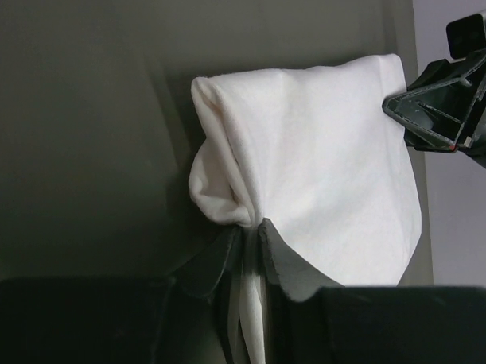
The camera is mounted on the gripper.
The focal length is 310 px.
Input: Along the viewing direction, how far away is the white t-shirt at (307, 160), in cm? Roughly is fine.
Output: Approximately 18 cm.
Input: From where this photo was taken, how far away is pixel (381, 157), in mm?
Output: 267 mm, roughly.
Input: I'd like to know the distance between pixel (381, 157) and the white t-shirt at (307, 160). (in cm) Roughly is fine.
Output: Roughly 12 cm.
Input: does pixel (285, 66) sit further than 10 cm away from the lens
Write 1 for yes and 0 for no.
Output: 1
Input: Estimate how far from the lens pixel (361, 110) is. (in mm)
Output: 243 mm.
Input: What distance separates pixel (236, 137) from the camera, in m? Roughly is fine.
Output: About 0.13 m from the camera.
